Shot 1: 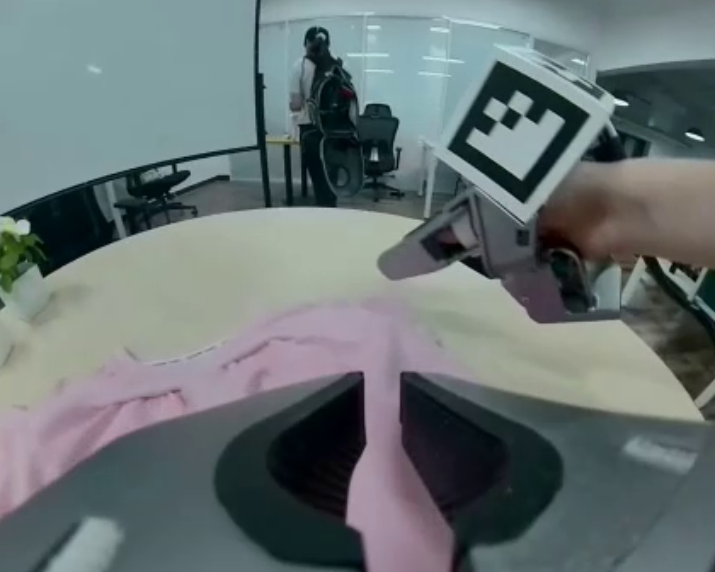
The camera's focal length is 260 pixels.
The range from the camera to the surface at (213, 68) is 682 mm.
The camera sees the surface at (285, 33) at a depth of 2413 mm.
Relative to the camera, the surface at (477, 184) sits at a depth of 114 mm.
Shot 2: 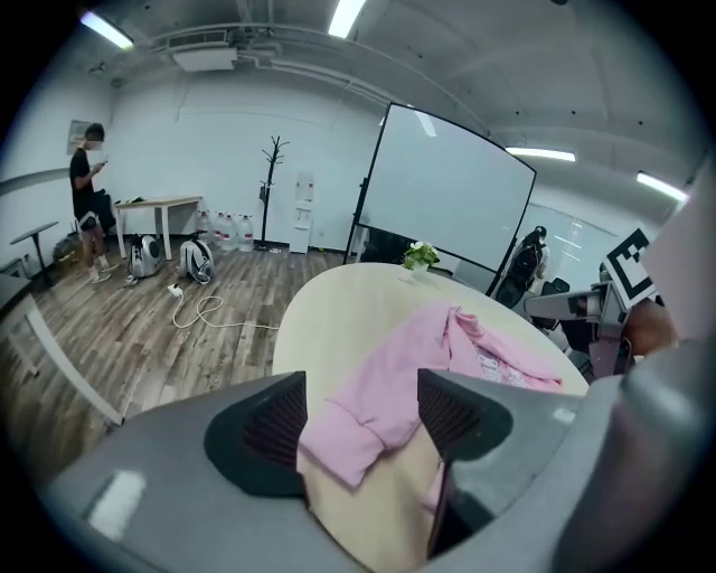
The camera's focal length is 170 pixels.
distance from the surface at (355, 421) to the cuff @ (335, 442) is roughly 32 mm
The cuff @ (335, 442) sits 127 mm from the camera.
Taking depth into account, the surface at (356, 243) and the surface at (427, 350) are 3085 mm apart.
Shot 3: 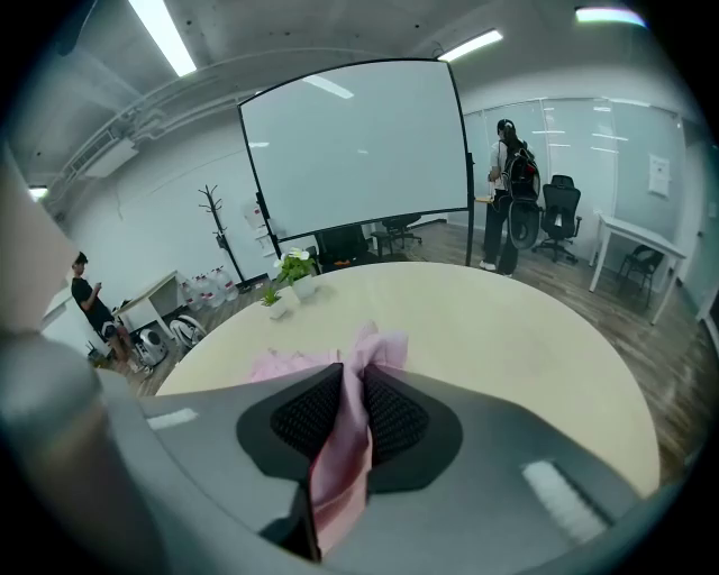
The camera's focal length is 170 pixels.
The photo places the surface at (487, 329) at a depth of 264 mm.
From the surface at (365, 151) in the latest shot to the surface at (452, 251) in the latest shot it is 2160 mm.
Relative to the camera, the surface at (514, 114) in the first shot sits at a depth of 88 mm.
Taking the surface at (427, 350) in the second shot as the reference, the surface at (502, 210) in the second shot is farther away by 674 mm.
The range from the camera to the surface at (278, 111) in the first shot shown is 3051 mm.
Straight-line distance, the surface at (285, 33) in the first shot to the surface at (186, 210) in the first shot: 2669 mm.
